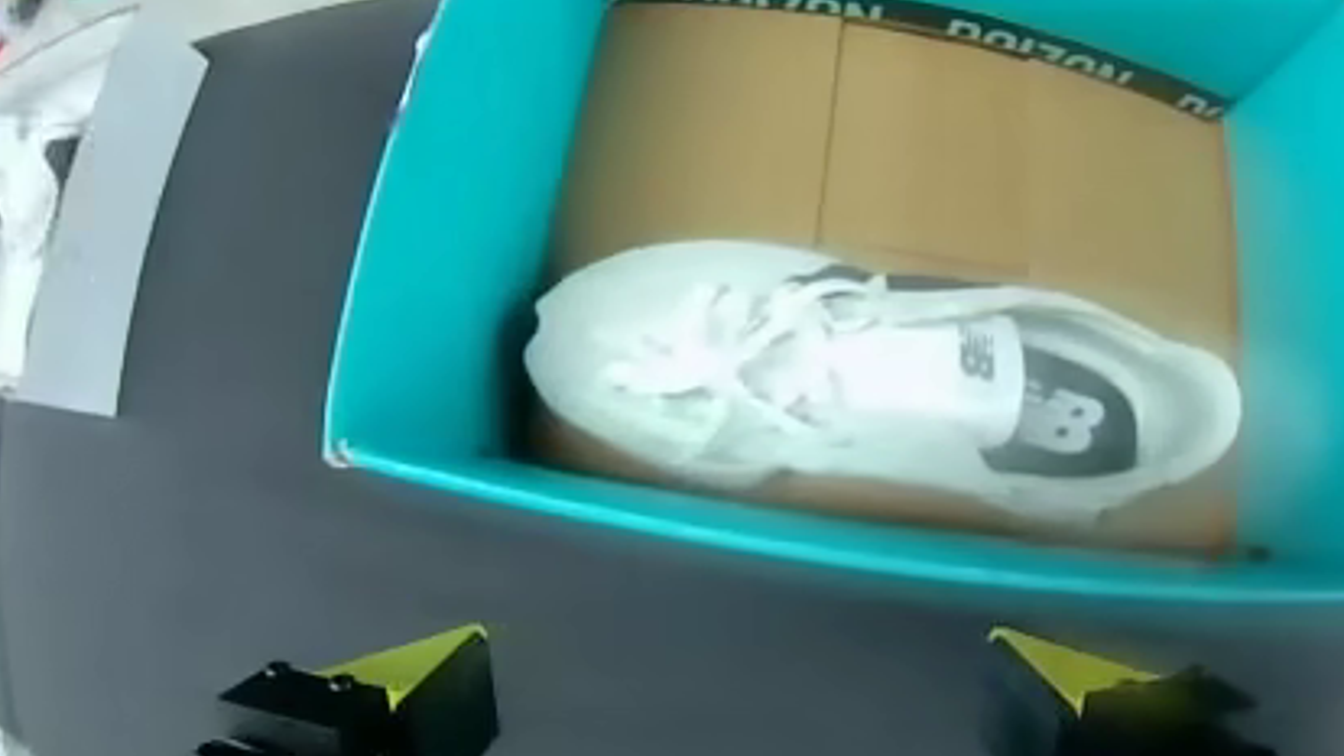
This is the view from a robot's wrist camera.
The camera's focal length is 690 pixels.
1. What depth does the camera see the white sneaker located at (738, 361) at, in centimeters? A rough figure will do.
~24 cm.
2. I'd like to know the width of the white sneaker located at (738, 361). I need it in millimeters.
~74 mm.
